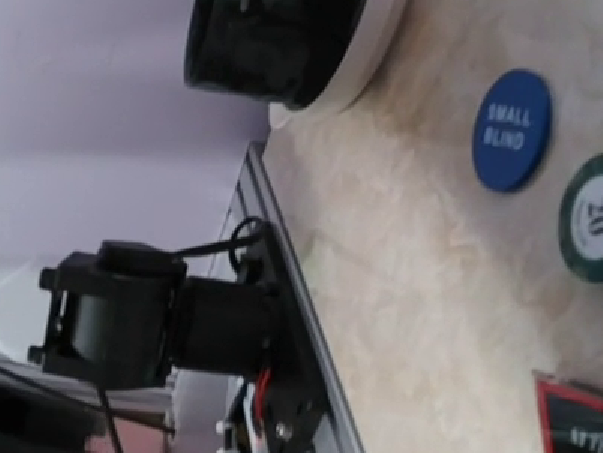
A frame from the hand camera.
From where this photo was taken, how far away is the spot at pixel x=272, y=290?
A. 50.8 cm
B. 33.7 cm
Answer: A.
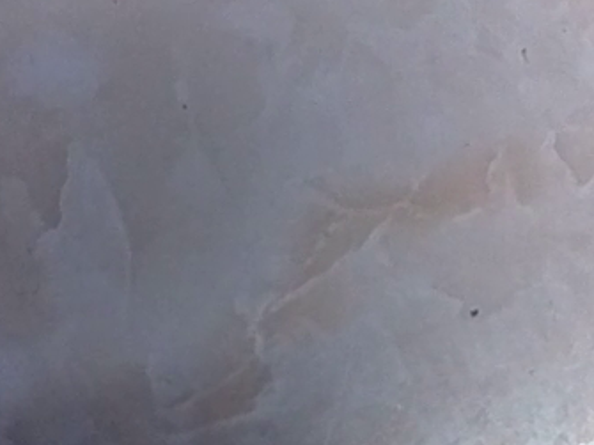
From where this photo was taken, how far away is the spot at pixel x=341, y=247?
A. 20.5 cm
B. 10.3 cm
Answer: B.
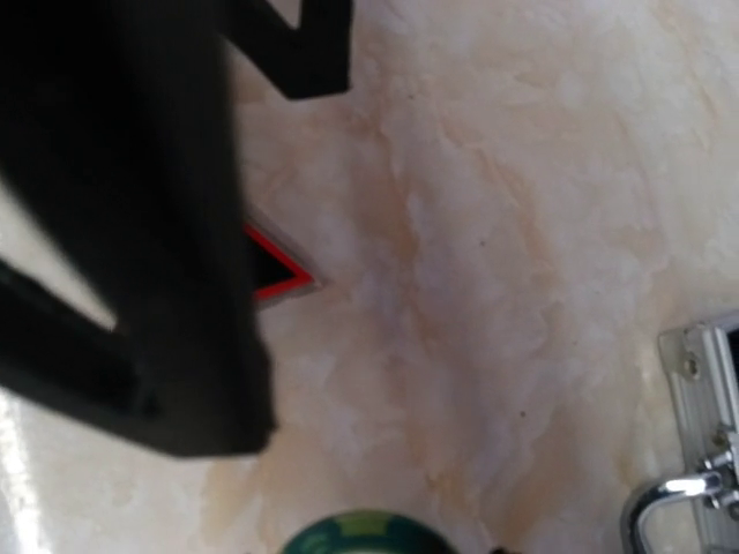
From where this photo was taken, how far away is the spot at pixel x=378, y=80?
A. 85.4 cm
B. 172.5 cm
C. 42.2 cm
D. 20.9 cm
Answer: D.
